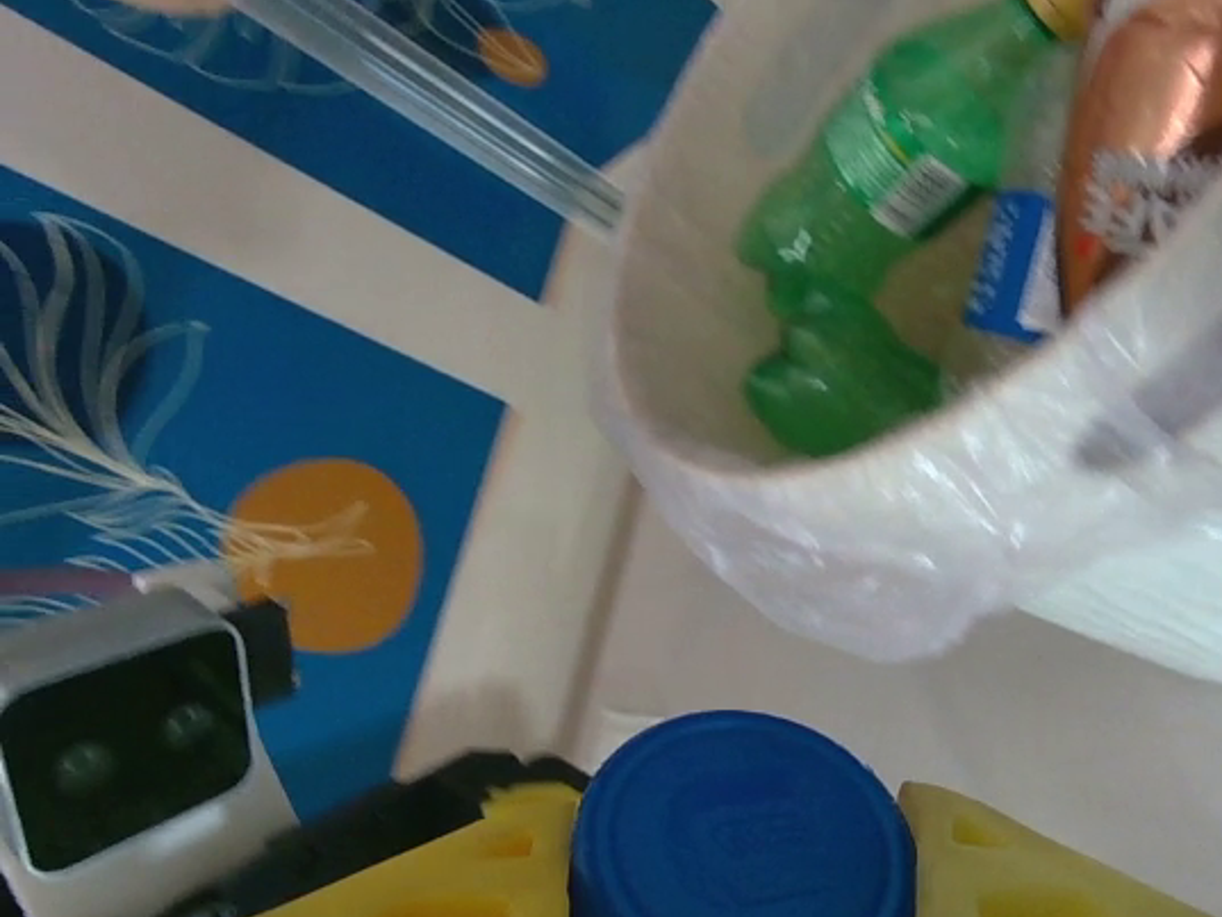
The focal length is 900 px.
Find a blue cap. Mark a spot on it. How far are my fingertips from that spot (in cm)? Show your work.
Where the fingertips would meet: at (736, 847), depth ≈ 9.4 cm
Blue cap: at (740, 852), depth ≈ 7.6 cm
Forward = object depth - fingertip depth = 7.6 - 9.4 = -1.8 cm
Right of the fingertips ≈ 0.0 cm
Down from the fingertips ≈ -0.6 cm
Distance = √(forward² + right² + down²) = √((-1.8)² + 0.0² + (-0.6)²) = 1.9 cm
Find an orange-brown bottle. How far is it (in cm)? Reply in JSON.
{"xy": [1186, 60], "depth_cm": 18.3}
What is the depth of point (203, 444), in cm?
68.0
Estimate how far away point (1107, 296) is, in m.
0.165
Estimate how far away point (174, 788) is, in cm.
17.5
